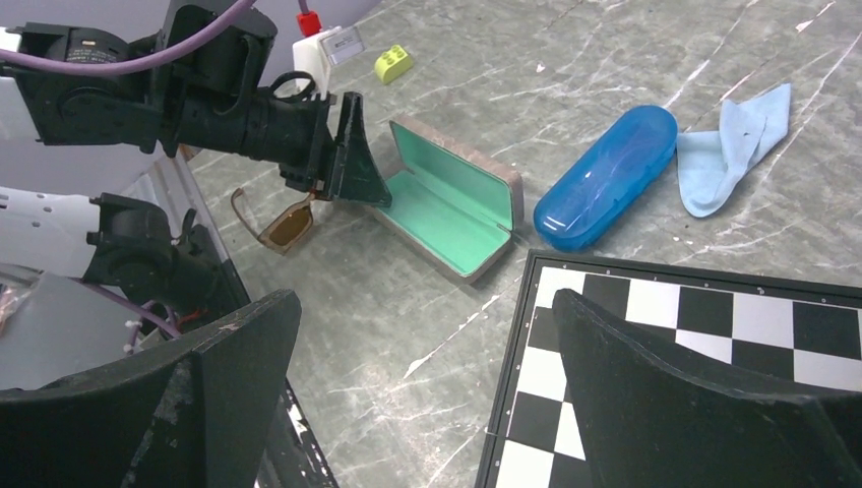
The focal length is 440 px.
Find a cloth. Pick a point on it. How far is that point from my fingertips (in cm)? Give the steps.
Where the fingertips would meet: pixel (421, 297), depth ≈ 14.9 cm
Cloth: pixel (720, 153), depth ≈ 38.8 cm
Ahead = object depth − fingertip depth = 38.8 − 14.9 = 23.9 cm
Right of the fingertips ≈ 25.5 cm
Down from the fingertips ≈ -9.8 cm
Straight-line distance = √(ahead² + right² + down²) = √(23.9² + 25.5² + (-9.8)²) = 36.3 cm
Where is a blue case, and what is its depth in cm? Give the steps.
Pixel: (585, 202)
Opposite edges: (547, 241), (671, 114)
Size in pixels = √((671 − 547)² + (241 − 114)²) = 177 px
True size ≈ 15.8 cm
Depth = focal length × true size / size in pixels = 440 × 15.8 / 177 = 39.3 cm
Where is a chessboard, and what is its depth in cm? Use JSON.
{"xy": [774, 325], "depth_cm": 30.7}
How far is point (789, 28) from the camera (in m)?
0.43
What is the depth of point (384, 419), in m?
0.39
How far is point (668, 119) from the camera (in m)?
0.39
